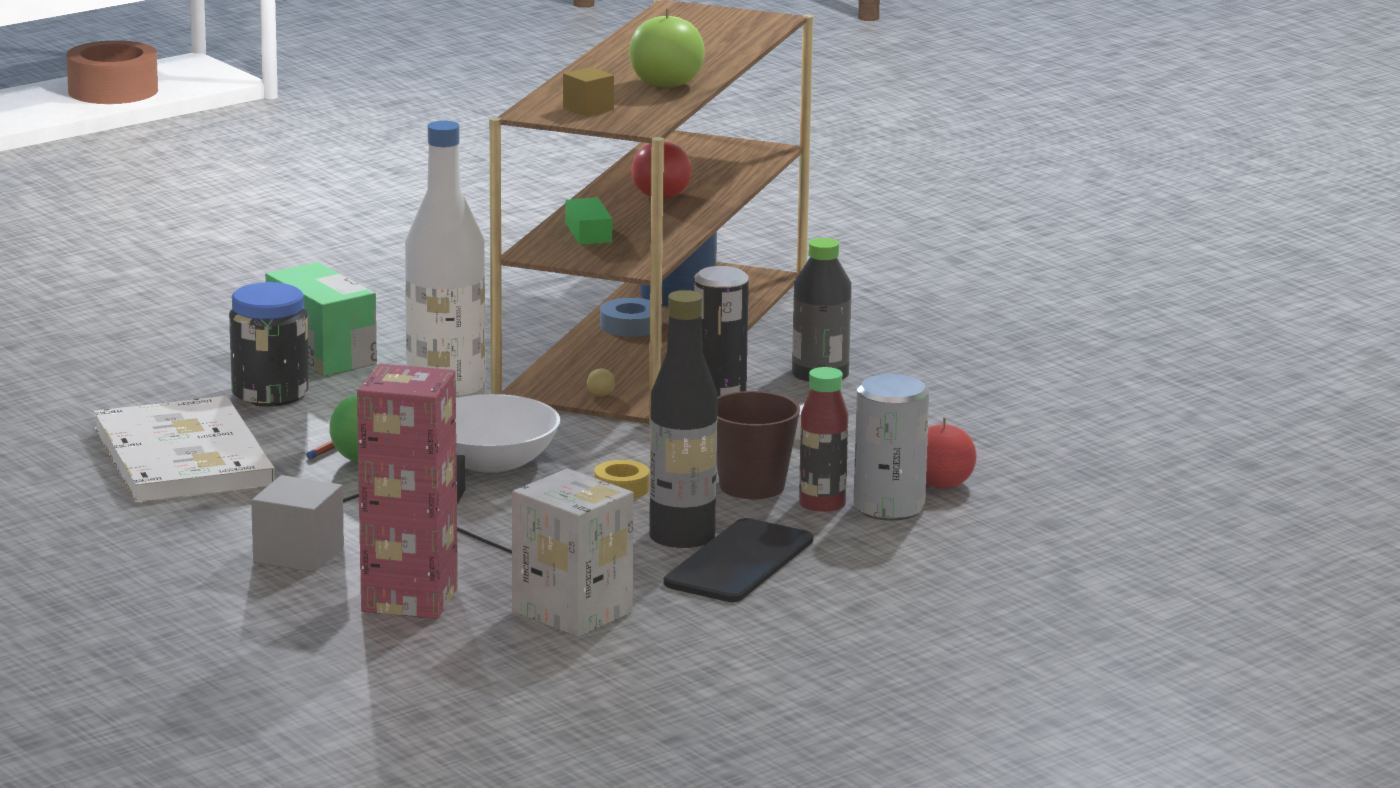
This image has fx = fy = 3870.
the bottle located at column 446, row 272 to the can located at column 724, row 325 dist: 0.29 m.
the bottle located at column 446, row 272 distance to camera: 3.67 m.
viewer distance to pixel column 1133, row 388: 3.88 m.
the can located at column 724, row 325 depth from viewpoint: 3.77 m.
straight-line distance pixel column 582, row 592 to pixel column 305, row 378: 0.61 m.
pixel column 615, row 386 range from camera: 3.85 m.
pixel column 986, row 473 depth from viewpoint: 3.67 m.
